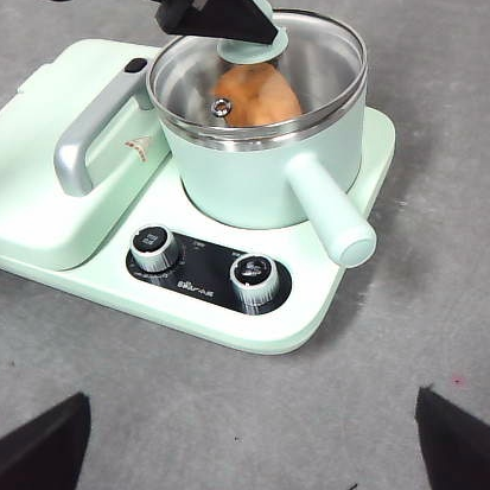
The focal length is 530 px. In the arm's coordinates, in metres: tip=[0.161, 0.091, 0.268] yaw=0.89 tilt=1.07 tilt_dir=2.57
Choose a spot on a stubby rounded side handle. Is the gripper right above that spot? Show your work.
Stubby rounded side handle: at (344, 231)
Spot straight below the gripper: below the picture
Error right in the picture ≈ 0.031 m
Error up in the picture ≈ 0.169 m
Picture right, in the arm's axes = (cos(yaw), sin(yaw)) = (cos(0.89), sin(0.89)) = (0.629, 0.777)
Picture up, in the arm's axes = (-sin(yaw), cos(yaw)) = (-0.777, 0.629)
Move = error right × picture right + error up × picture up = 0.031 × (0.629, 0.777) + 0.169 × (-0.777, 0.629) = (-0.112, 0.130) m
New position = tip + move = (0.161, 0.091) + (-0.112, 0.130) = (0.049, 0.221) m
Length of the move = √((-0.112)² + 0.130²) = 0.172 m
Lined up (within 0.02 m)? 0.172 ≥ 0.02, so no
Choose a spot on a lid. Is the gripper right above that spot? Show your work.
Lid: at (210, 97)
Spot straight below the gripper: below the picture
Error right in the picture ≈ -0.055 m
Error up in the picture ≈ 0.314 m
Picture right, in the arm's axes = (cos(yaw), sin(yaw)) = (cos(0.89), sin(0.89)) = (0.629, 0.777)
Picture up, in the arm's axes = (-sin(yaw), cos(yaw)) = (-0.777, 0.629)
Move = error right × picture right + error up × picture up = -0.055 × (0.629, 0.777) + 0.314 × (-0.777, 0.629) = (-0.279, 0.155) m
New position = tip + move = (0.161, 0.091) + (-0.279, 0.155) = (-0.118, 0.246) m
Length of the move = √((-0.279)² + 0.155²) = 0.319 m
Lined up (within 0.02 m)? 0.319 ≥ 0.02, so no
